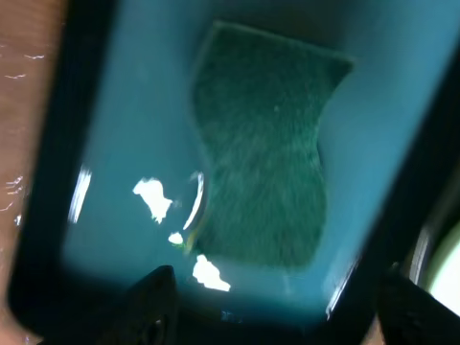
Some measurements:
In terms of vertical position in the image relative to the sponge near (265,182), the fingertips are further down.
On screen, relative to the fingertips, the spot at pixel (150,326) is lower.
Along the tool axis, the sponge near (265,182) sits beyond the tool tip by 89 mm.
